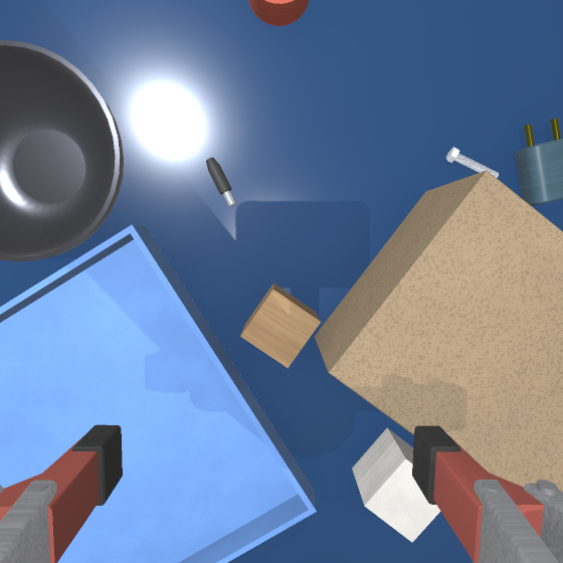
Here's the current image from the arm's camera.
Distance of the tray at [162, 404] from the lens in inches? 11.6 inches
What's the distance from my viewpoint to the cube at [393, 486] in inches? 10.2 inches
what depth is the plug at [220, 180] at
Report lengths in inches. 10.7 inches
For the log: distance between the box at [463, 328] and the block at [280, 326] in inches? 4.3 inches
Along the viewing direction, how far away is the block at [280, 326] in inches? 10.0 inches
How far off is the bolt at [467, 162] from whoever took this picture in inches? 10.8 inches
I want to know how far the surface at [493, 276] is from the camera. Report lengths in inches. 8.1 inches
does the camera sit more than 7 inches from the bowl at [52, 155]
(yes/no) yes
